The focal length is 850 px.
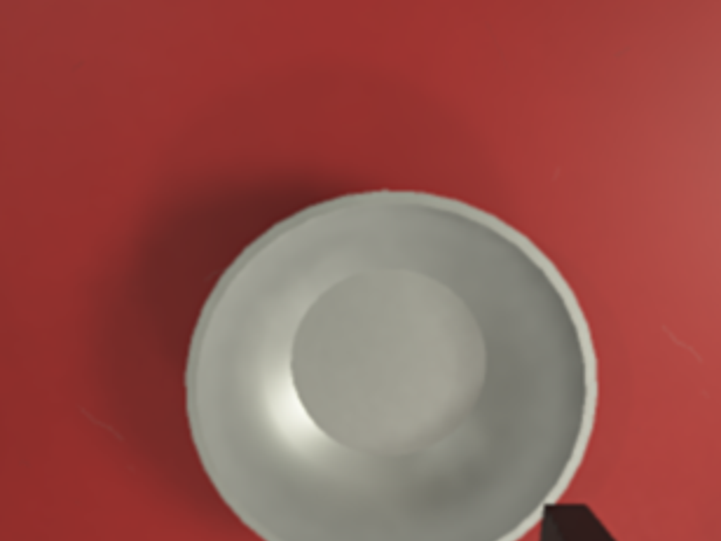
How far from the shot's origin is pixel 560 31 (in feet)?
0.852

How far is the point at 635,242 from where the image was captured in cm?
27.0

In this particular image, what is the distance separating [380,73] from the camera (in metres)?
0.262

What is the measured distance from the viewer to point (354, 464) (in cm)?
27.8

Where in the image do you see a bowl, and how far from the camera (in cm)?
(392,385), 27.6 cm

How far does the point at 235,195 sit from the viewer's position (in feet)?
0.884

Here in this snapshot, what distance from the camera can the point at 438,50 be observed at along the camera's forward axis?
0.261 meters

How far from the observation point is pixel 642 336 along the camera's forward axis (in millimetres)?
275
